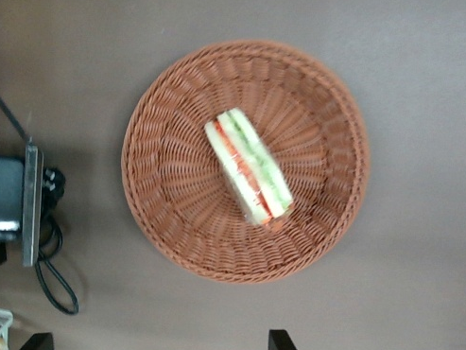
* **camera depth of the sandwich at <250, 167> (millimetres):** 399
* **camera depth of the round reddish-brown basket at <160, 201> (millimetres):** 488
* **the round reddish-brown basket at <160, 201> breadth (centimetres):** 29.1
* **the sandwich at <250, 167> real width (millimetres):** 51
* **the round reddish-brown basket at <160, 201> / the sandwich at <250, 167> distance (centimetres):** 14.6
